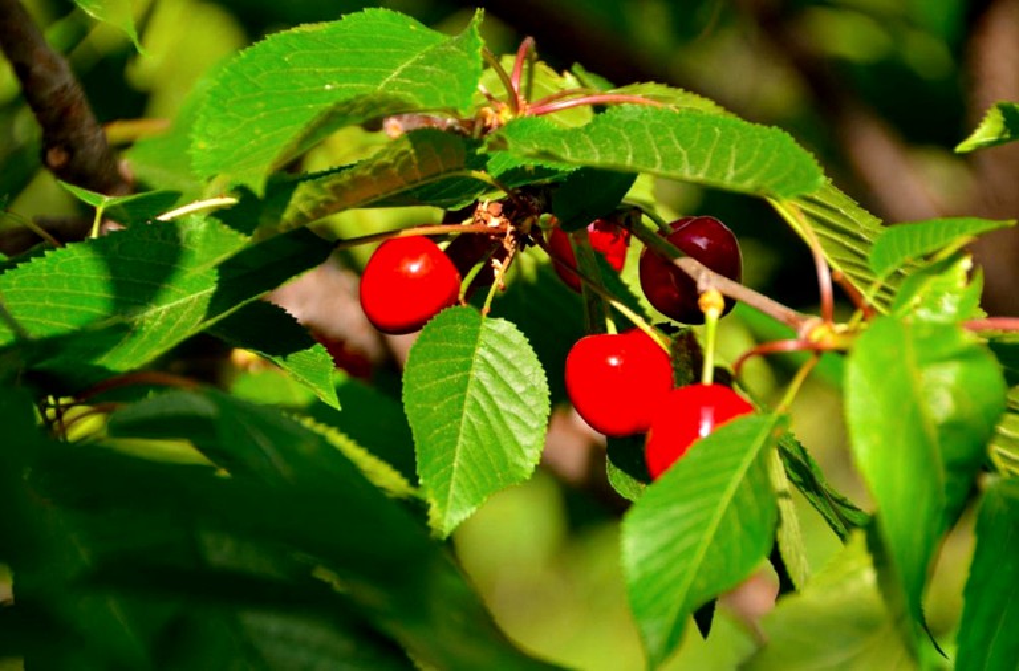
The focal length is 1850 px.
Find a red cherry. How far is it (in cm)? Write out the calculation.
Pixel: (617, 381)
Opposite edges: (580, 415), (657, 344)
Size in pixels = sqrt((657 - 580)^2 + (415 - 344)^2) = 105 px
True size ≈ 2.0 cm
Depth = focal length * true size / size in pixels = 1850 * 2.0 / 105 = 35.2 cm
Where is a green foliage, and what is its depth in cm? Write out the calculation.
Pixel: (699, 529)
Opposite edges: (641, 635), (763, 418)
Size in pixels = sqrt((763 - 641)^2 + (635 - 418)^2) = 249 px
True size ≈ 4.1 cm
Depth = focal length * true size / size in pixels = 1850 * 4.1 / 249 = 30.5 cm
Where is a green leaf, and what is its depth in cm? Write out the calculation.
Pixel: (672, 147)
Opposite edges: (494, 134), (817, 166)
Size in pixels = sqrt((817 - 494)^2 + (166 - 134)^2) = 325 px
True size ≈ 5.7 cm
Depth = focal length * true size / size in pixels = 1850 * 5.7 / 325 = 32.4 cm
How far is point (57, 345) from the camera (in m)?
0.36
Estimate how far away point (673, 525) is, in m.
0.30
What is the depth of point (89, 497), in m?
0.30
